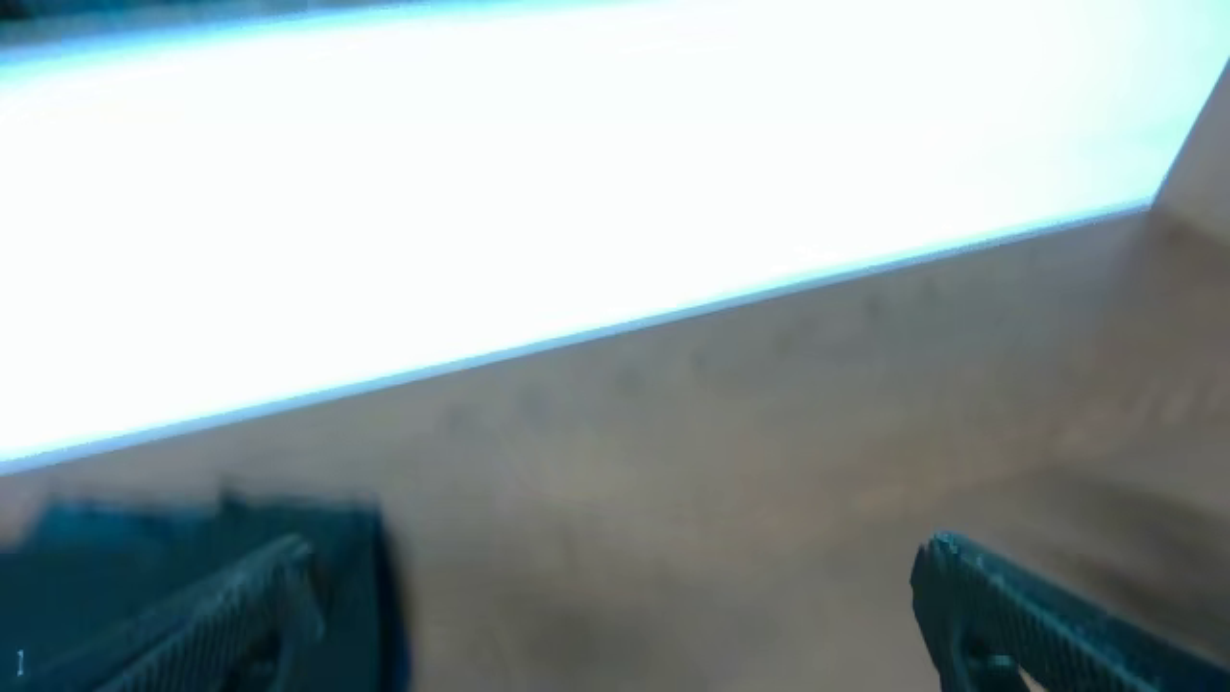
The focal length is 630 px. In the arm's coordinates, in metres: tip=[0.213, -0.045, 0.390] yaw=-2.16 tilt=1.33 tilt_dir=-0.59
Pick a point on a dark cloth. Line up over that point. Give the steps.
Dark cloth: pixel (116, 579)
Spot straight below the gripper: below the picture
Gap right in the picture ~ -0.322 m
Gap up in the picture ~ 0.153 m
Picture right, in the arm's axes = (cos(yaw), sin(yaw)) = (cos(-2.16), sin(-2.16)) = (-0.556, -0.831)
Picture up, in the arm's axes = (-sin(yaw), cos(yaw)) = (0.831, -0.556)
Move = gap right * picture right + gap up * picture up = -0.322 * (-0.556, -0.831) + 0.153 * (0.831, -0.556) = (0.306, 0.183) m
Goal = tip + move = (0.213, -0.045) + (0.306, 0.183) = (0.519, 0.138) m
Length of the move = sqrt(0.306**2 + 0.183**2) = 0.357 m
Lined up before moving (within 0.02 m)? 0.357 >= 0.02, so no
